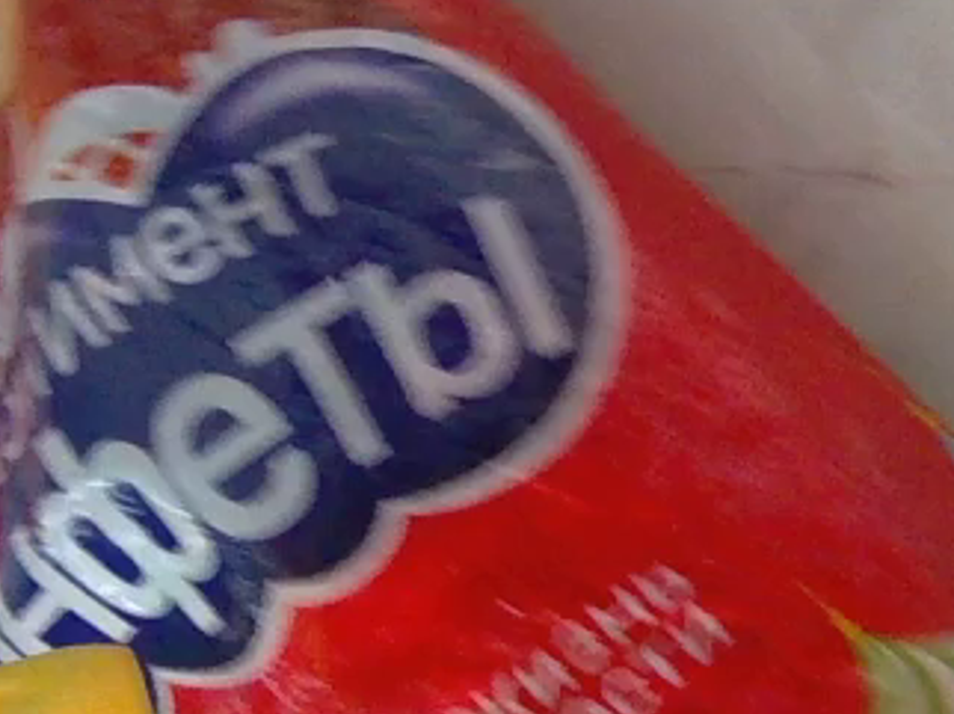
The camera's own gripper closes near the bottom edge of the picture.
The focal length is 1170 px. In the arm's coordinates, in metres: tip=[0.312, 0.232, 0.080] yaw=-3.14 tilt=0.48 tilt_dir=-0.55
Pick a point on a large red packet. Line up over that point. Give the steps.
Large red packet: pixel (579, 626)
Spot straight below the gripper: (774, 556)
Error right in the image: about -0.017 m
Error up in the image: about -0.006 m
Image right, in the arm's axes = (cos(yaw), sin(yaw)) = (cos(-3.14), sin(-3.14)) = (-1.000, -0.002)
Image up, in the arm's axes = (-sin(yaw), cos(yaw)) = (0.002, -1.000)
Move = error right * image right + error up * image up = -0.017 * (-1.000, -0.002) + (-0.006) * (0.002, -1.000) = (0.017, 0.006) m
Target = tip + move = (0.312, 0.232) + (0.017, 0.006) = (0.329, 0.238) m
Distance to move = sqrt(0.017^2 + 0.006^2) = 0.018 m
Lined up before moving (within 0.02 m)? 0.018 < 0.02, so yes
